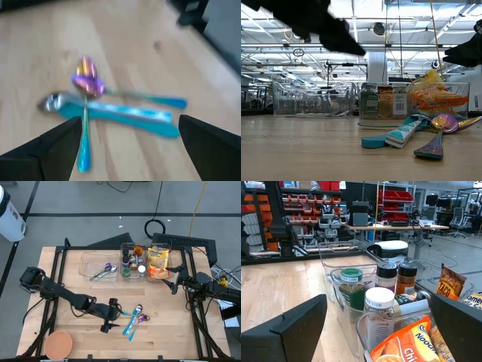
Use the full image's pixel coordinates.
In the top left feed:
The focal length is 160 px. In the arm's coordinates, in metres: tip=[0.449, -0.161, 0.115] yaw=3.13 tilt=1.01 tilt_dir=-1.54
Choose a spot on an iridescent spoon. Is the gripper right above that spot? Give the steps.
Iridescent spoon: pixel (86, 83)
Where the gripper would land: (129, 163)
Offset right in the picture ≈ -0.058 m
Offset up in the picture ≈ 0.110 m
Picture right, in the arm's axes = (cos(yaw), sin(yaw)) = (cos(3.13), sin(3.13)) = (-1.000, 0.012)
Picture up, in the arm's axes = (-sin(yaw), cos(yaw)) = (-0.012, -1.000)
Move = offset right × picture right + offset up × picture up = -0.058 × (-1.000, 0.012) + 0.110 × (-0.012, -1.000) = (0.057, -0.111) m
Goal = tip + move = (0.449, -0.161) + (0.057, -0.111) = (0.506, -0.272) m
Distance to move = √(0.057² + (-0.111)²) = 0.125 m
Lined up (within 0.02 m)? 0.125 ≥ 0.02, so no
